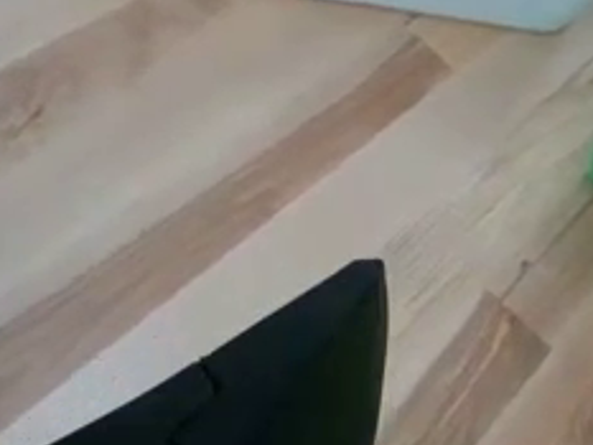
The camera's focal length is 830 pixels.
Prompt: How far away from the viewer does the spot at (227,232) sit? Measure in meters. Roughly is fine. Just the number.
Response: 0.37

Prompt: Report the point-to-point distance between the spot at (227,232) and the spot at (421,57). Measure in meters. Roughly is fine. Just the number.
Response: 0.14

Prompt: Checking: how far is the spot at (128,92) from my camera right now? Measure in meters. Roughly is fine. Just the number.
Response: 0.40

Prompt: Tell me the distance from the viewpoint to the spot at (421,57). Measure in meters. Roughly is fine. Just the number.
Response: 0.43

